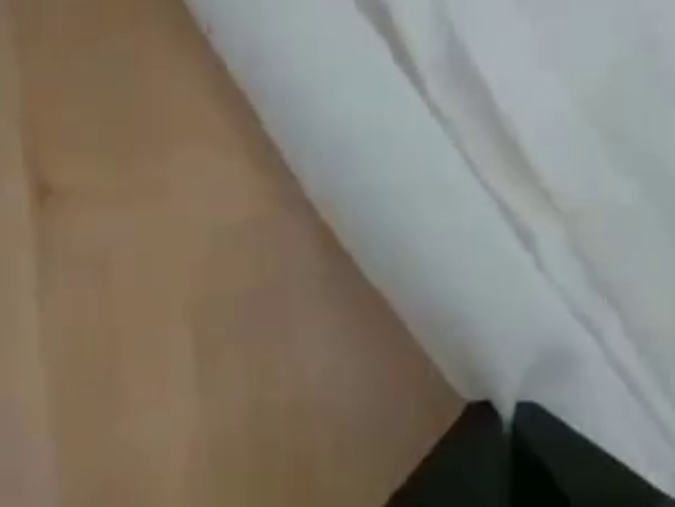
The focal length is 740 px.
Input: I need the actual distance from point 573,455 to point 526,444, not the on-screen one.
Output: 7 millimetres
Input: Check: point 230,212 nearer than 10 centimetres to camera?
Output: nope
